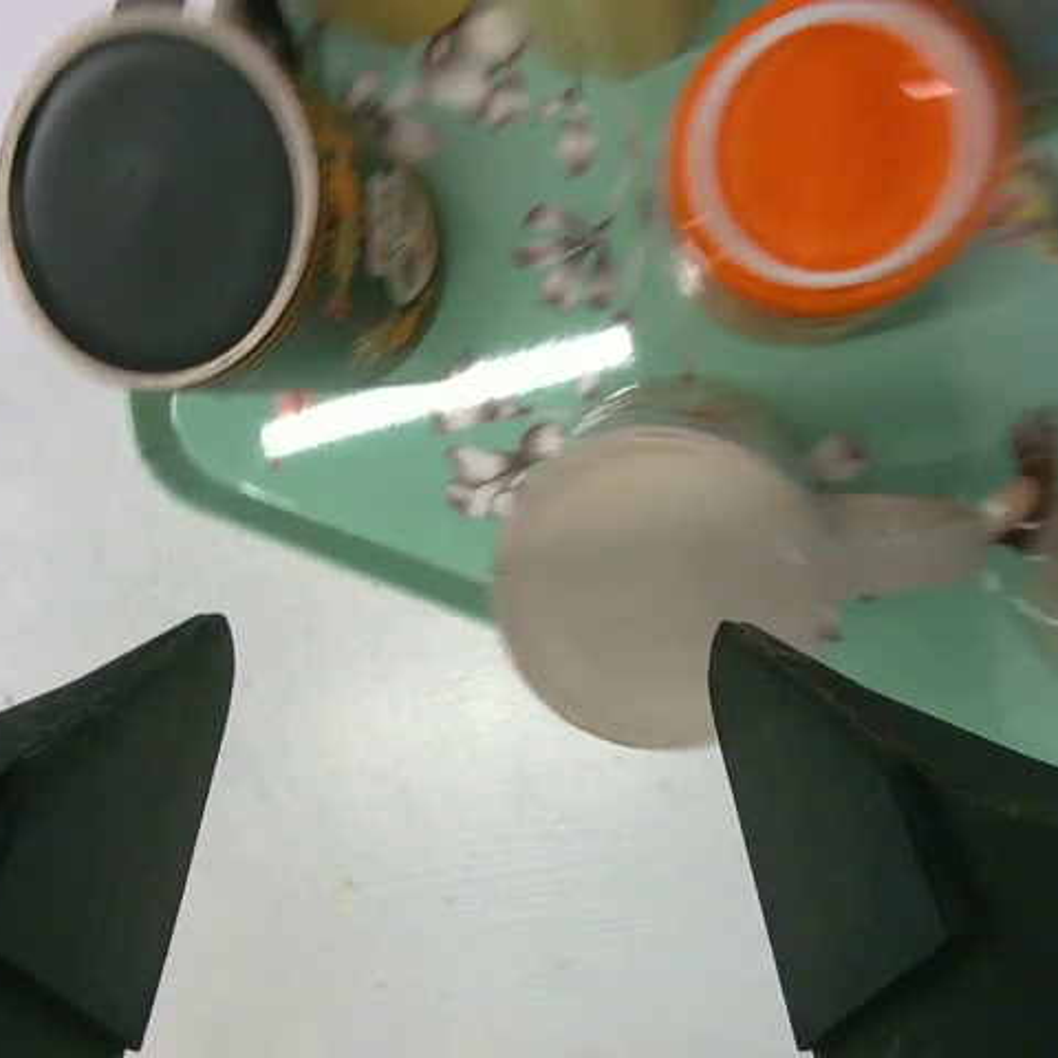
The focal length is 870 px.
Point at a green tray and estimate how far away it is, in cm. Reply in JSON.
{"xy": [342, 472], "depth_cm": 35.5}
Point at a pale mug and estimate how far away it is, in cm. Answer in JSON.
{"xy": [638, 583], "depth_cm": 19.3}
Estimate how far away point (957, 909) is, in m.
0.074
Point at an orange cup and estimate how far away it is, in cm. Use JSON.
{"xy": [845, 144], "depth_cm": 21.7}
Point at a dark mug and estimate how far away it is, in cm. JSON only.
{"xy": [166, 199], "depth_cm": 23.8}
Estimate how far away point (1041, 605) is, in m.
0.297
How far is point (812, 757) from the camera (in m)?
0.105
